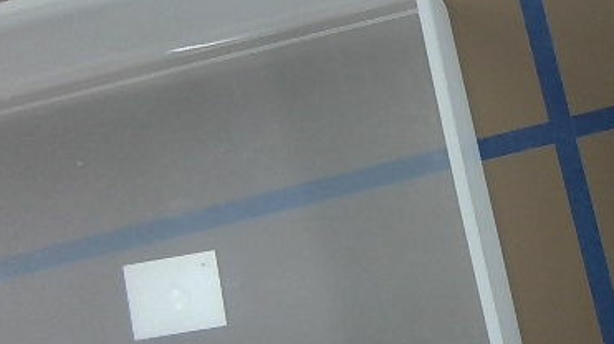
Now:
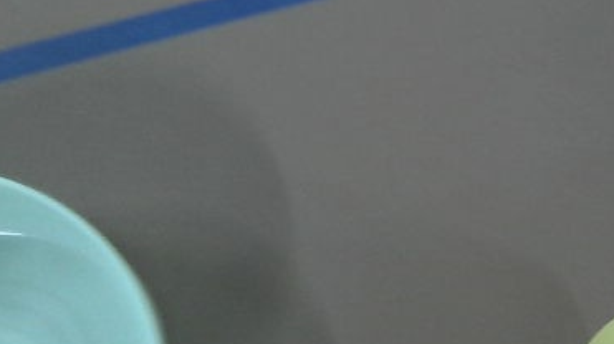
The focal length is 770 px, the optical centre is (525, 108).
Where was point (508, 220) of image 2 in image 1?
out of view
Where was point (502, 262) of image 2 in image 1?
out of view
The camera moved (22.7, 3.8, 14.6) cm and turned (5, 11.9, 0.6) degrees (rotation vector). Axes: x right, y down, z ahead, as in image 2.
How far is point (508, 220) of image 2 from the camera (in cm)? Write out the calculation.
Match in image 1: out of view, so can't triangulate
Depth by eye ~ 26.2 cm
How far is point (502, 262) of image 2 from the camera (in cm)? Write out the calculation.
Match in image 1: out of view, so can't triangulate
Depth by eye ~ 26.0 cm
